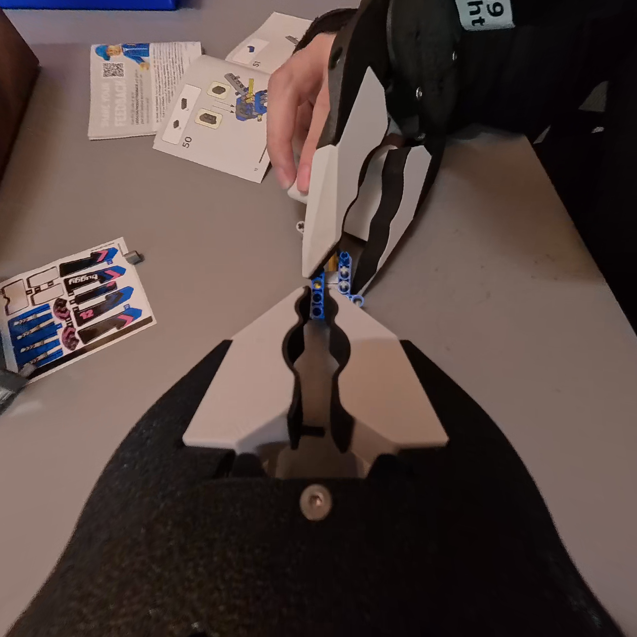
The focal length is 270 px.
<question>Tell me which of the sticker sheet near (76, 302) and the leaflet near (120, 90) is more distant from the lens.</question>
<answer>The leaflet</answer>
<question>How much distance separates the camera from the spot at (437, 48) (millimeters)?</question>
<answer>147 mm</answer>
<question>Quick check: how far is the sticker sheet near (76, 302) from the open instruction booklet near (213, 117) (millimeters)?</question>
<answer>186 mm</answer>
